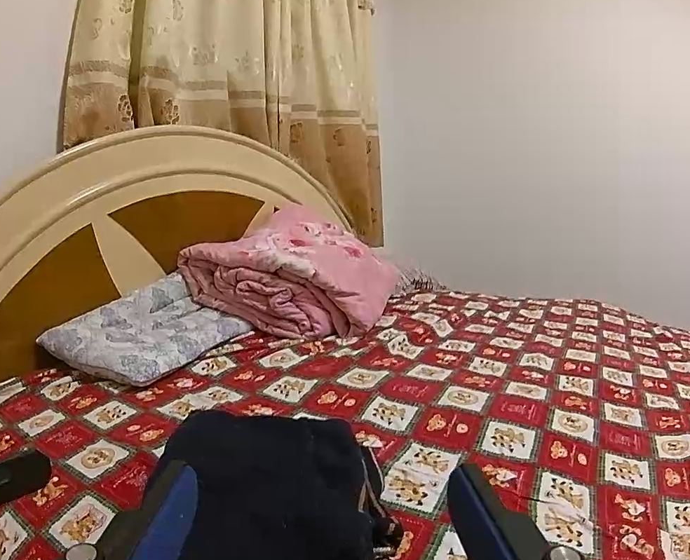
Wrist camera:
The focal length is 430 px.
Answer this for the image: pixel x=414, y=284 closer to the camera than pixel x=31, y=404?
(A) Yes (B) No
-> B
Which of these two is further from the camera: pixel x=97, y=465, pixel x=52, y=137?
(A) pixel x=97, y=465 (B) pixel x=52, y=137
-> B
What is the distance between the camera and pixel x=320, y=504?
(A) 18.8 inches (B) 13.3 inches
-> B
